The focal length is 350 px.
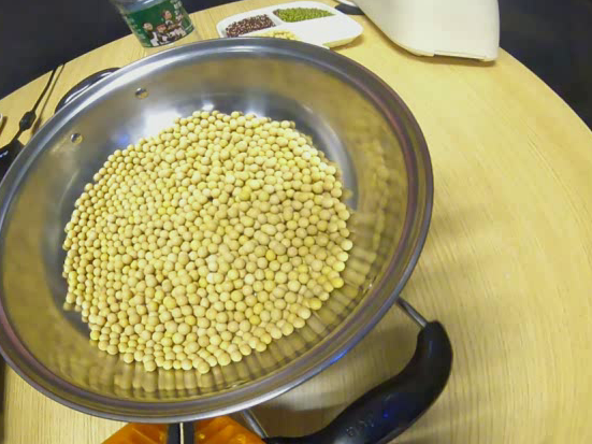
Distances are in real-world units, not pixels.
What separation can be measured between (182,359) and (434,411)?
131mm

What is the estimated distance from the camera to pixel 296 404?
0.15 metres

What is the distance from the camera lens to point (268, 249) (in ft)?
0.58

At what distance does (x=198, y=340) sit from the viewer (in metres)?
0.16

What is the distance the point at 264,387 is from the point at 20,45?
2.599ft

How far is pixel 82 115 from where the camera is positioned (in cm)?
20.2

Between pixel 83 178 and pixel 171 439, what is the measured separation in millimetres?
202

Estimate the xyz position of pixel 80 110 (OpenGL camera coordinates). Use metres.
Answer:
(-0.137, 0.094, -0.200)

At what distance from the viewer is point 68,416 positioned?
15.0cm

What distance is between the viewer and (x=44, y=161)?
19.2cm

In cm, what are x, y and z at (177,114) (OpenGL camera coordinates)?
(-7.4, 8.6, -22.5)

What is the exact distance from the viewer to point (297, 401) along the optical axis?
6.05 inches

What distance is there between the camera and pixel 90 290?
0.574ft

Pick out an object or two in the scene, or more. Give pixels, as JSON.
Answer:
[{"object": "dark curved handle", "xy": [375, 402]}, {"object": "wooden bench", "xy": [547, 235]}, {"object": "small dark grip", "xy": [86, 84]}, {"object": "pot", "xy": [204, 230]}]
